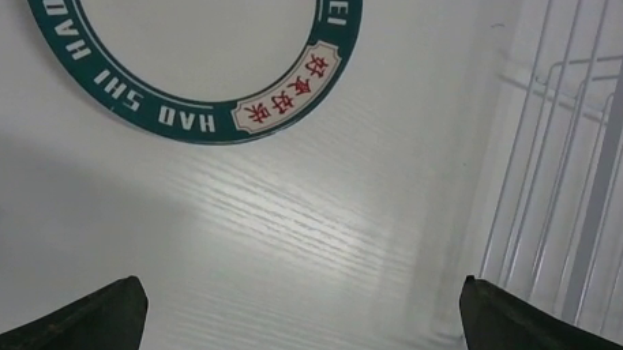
- Robot, is the rack at pixel column 620, row 230 under 34 in from your finger tips?
- yes
